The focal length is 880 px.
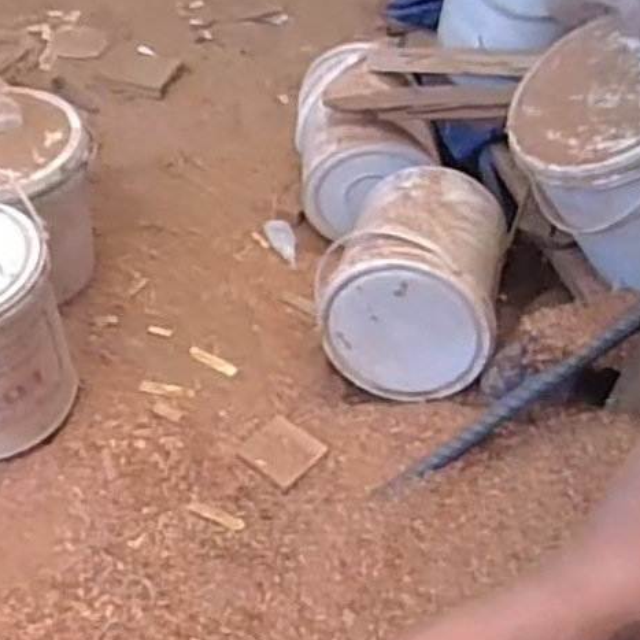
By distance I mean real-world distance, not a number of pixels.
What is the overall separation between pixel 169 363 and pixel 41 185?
240 millimetres

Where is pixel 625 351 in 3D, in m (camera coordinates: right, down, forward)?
(0.276, 0.029, 0.787)

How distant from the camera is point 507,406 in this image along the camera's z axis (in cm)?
81.4

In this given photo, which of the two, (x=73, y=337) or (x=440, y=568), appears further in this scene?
(x=73, y=337)

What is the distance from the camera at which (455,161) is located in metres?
1.08

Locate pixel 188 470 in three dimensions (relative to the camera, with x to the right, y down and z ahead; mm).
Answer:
(-135, 156, 910)

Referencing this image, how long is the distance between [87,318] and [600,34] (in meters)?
0.65

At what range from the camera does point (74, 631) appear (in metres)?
0.79

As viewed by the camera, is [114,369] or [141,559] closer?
[141,559]

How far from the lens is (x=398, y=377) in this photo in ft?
3.06

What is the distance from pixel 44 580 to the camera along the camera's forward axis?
0.82m

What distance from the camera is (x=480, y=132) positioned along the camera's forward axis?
105.2 cm

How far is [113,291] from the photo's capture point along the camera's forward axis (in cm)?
110.4

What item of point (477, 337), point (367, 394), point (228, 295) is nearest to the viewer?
point (477, 337)

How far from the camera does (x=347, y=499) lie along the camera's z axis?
2.845 ft

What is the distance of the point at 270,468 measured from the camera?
0.91 metres

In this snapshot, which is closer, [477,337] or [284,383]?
[477,337]

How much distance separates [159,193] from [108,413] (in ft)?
1.38

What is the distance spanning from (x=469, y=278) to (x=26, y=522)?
0.49m

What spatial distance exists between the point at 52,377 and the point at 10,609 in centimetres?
22.1

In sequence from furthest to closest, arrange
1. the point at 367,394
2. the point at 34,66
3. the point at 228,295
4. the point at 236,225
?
the point at 34,66
the point at 236,225
the point at 228,295
the point at 367,394

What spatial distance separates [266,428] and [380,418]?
12.3 centimetres

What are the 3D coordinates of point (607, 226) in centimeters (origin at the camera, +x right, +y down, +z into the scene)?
(24.5, -7.9, 74.1)
